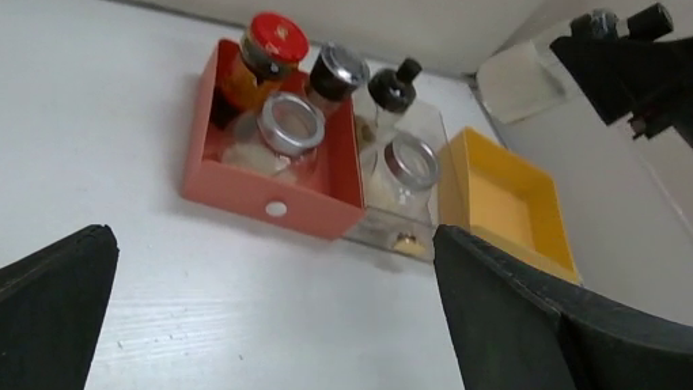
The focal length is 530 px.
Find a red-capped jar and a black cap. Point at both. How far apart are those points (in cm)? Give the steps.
Red-capped jar: pixel (273, 46), depth ≈ 52.2 cm
Black cap: pixel (651, 23), depth ≈ 39.5 cm
Gap across the image ≈ 28.9 cm
Depth gap = 52.2 - 39.5 = 12.7 cm
Distance = √(gap across the image² + depth gap²) = √(28.9² + 12.7²) = 31.6 cm
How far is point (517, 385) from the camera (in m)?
0.100
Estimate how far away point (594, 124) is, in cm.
88.1
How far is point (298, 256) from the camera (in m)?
0.567
